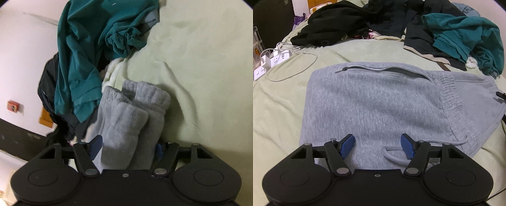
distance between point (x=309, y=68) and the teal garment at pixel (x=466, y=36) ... 62.0 centimeters.
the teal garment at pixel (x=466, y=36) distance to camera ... 31.9 centimeters.
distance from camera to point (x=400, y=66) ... 18.0 centimeters.
